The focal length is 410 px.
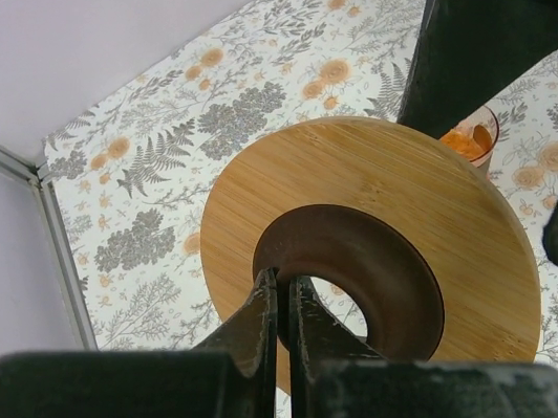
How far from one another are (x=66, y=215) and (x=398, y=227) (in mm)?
650

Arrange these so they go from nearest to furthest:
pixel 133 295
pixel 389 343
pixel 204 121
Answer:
pixel 389 343
pixel 133 295
pixel 204 121

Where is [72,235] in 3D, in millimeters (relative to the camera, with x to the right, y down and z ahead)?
(-316, 40, 634)

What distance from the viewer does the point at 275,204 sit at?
140mm

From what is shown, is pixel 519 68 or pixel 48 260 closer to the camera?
pixel 519 68

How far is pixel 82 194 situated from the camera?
0.664 m

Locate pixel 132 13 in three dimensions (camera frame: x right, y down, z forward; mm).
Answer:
(-230, -308, 661)

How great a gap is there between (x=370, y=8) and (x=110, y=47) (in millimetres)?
421

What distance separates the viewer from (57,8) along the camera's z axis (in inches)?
23.91

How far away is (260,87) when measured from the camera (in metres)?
0.641

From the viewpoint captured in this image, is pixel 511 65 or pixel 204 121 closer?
pixel 511 65

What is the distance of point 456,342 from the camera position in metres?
0.126

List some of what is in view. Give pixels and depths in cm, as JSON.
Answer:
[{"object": "dripper", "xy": [389, 173], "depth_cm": 11.8}]

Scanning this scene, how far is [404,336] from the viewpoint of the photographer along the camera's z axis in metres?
0.124

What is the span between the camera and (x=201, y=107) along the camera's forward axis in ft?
2.172

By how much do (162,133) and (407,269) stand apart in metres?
0.604

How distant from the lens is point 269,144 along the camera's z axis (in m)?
0.134

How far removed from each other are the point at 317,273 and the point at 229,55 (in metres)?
0.635
